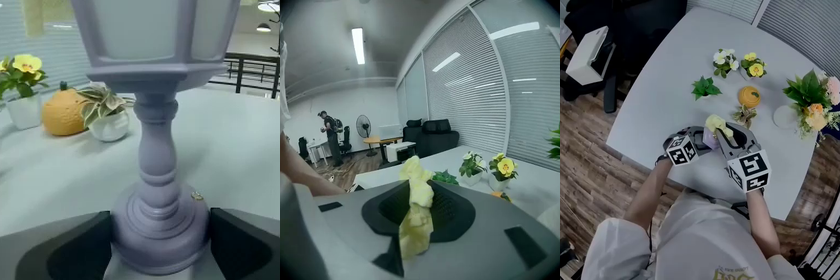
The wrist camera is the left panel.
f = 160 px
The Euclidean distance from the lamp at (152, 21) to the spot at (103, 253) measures 4.2 inches.
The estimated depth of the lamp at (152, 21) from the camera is 1.3 inches.
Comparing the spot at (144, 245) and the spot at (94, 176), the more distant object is the spot at (94, 176).
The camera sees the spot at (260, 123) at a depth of 10.1 inches.
